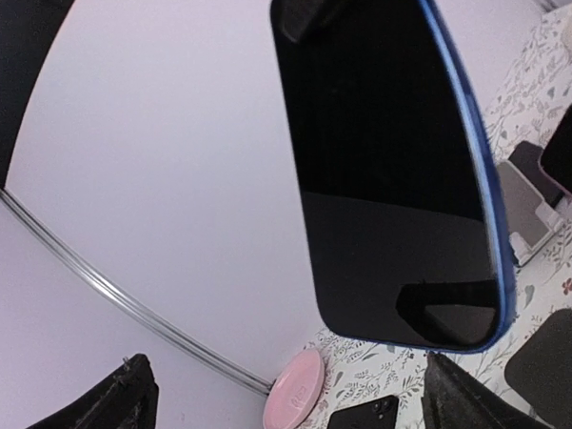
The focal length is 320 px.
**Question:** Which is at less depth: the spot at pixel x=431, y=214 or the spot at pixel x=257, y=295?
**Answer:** spot at pixel x=431, y=214

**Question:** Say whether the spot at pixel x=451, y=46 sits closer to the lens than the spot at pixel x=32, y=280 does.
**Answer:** yes

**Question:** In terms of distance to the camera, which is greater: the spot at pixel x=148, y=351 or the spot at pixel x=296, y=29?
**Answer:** spot at pixel x=148, y=351

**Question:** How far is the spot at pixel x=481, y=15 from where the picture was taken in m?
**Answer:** 0.529

